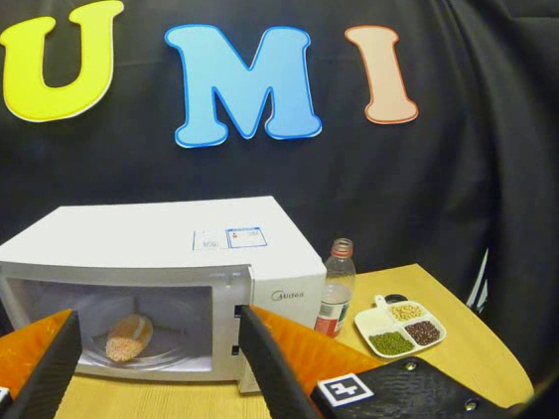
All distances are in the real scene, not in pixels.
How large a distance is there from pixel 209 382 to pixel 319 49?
31.18 inches

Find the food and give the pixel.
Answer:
(127, 337)

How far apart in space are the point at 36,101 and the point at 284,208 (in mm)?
642

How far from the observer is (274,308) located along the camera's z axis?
1.068ft

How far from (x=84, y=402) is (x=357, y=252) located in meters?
0.68

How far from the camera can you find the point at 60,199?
23.07 inches

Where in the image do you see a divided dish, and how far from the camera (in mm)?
[400, 328], 530 mm

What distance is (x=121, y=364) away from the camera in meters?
0.36

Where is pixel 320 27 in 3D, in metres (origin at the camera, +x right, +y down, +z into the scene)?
(0.147, -0.491, 0.672)

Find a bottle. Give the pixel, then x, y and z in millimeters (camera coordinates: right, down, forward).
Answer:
(335, 301), at (98, 161, 483)

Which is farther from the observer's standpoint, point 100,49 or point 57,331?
point 100,49

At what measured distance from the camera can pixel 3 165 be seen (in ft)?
1.72

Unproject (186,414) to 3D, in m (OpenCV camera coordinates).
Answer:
(-0.088, 0.320, 0.337)

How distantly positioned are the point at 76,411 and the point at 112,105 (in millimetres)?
670

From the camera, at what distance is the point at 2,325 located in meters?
0.26

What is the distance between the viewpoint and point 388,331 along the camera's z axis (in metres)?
0.53

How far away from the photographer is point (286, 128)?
0.69 metres

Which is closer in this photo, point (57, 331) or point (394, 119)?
point (57, 331)

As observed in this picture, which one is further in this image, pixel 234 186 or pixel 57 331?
pixel 234 186

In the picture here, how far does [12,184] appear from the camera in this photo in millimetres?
541

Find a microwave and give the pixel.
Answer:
(164, 254)
